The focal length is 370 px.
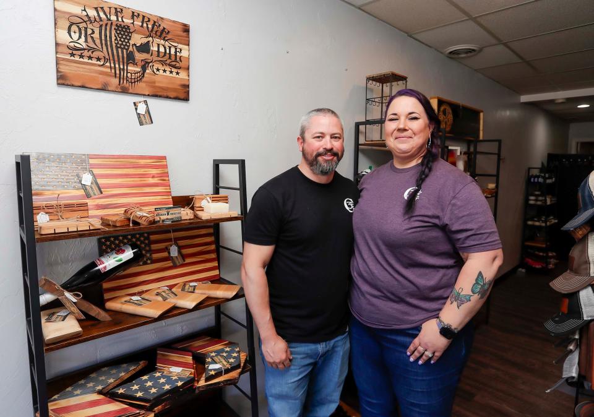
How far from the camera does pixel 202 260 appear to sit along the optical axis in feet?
5.54

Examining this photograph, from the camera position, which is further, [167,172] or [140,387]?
[167,172]

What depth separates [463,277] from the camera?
125 centimetres

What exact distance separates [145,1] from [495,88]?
455 centimetres

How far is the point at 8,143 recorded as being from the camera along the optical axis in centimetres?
125

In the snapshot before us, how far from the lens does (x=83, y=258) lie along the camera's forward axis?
1429mm

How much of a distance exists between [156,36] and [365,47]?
5.29ft

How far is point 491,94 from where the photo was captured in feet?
15.2

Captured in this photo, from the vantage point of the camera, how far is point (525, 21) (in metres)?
2.80

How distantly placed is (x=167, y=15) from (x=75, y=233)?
103cm

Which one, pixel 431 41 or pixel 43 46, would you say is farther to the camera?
pixel 431 41

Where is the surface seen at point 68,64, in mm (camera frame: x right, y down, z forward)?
(-831, -527, 1351)

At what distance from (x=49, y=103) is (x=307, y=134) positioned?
948 mm

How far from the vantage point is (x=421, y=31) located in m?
3.02

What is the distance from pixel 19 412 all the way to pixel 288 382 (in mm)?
967

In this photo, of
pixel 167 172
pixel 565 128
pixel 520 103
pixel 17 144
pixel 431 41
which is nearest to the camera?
pixel 17 144

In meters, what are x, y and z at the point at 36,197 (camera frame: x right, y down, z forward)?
(-0.88, -0.04, 1.25)

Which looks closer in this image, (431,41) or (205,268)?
(205,268)

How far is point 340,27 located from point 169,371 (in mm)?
2230

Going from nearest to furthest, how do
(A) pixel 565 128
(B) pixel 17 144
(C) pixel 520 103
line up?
(B) pixel 17 144
(C) pixel 520 103
(A) pixel 565 128

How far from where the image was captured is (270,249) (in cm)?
140

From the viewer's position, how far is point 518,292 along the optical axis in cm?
473

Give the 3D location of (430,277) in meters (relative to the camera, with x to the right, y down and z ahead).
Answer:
(0.48, 0.25, 1.32)
